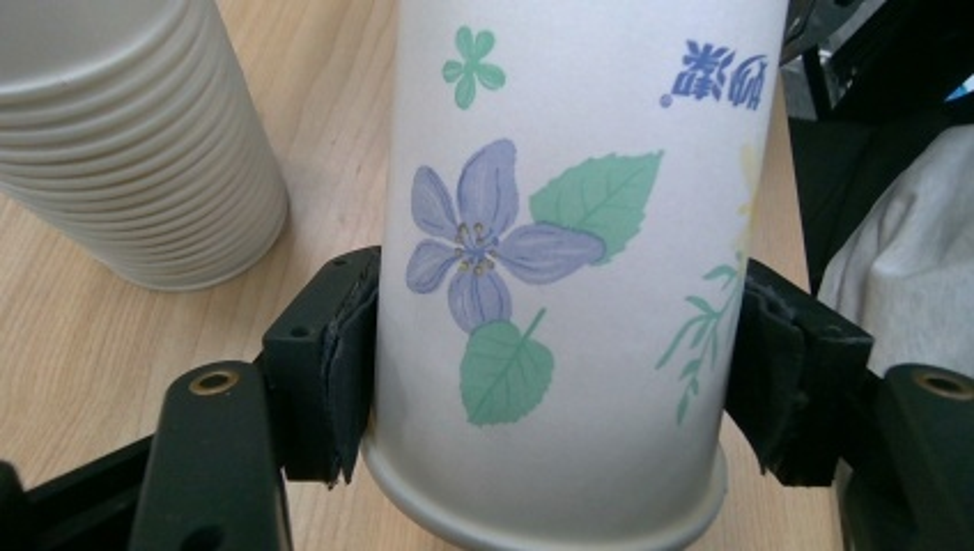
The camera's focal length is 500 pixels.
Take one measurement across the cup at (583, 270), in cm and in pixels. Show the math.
Actual span ≈ 5.2 cm
Opposite edges: (384, 254), (741, 284)
Span in pixels = √((741 − 384)² + (284 − 254)²) = 358 px
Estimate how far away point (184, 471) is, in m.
0.053
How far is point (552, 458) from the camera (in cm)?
6.7
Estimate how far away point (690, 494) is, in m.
0.075
